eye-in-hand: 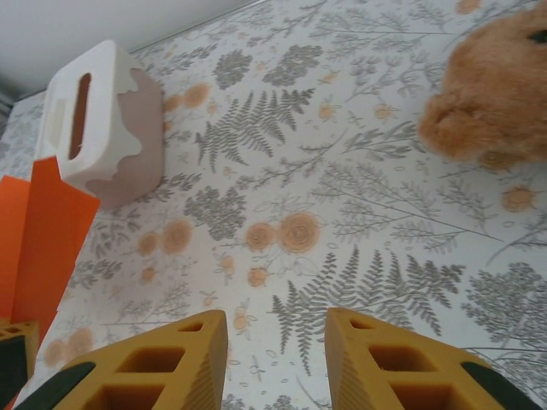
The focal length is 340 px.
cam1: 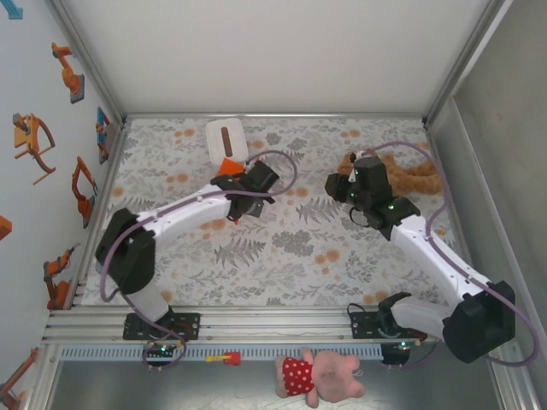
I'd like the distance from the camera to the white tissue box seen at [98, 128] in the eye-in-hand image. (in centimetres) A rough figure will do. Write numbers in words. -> Thirty-six centimetres
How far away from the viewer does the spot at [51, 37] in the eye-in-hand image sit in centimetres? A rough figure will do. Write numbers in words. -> Sixty-one centimetres
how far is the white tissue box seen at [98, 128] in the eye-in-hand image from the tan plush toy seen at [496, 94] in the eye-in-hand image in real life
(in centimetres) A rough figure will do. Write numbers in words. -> Thirty-six centimetres
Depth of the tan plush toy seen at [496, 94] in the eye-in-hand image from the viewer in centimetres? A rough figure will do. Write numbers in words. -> Twenty-one centimetres
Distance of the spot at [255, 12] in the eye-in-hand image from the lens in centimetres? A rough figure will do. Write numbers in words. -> Forty-six centimetres
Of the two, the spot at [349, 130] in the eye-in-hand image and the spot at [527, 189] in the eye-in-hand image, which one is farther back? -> The spot at [349, 130] in the eye-in-hand image
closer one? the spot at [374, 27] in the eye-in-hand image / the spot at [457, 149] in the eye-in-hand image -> The spot at [457, 149] in the eye-in-hand image
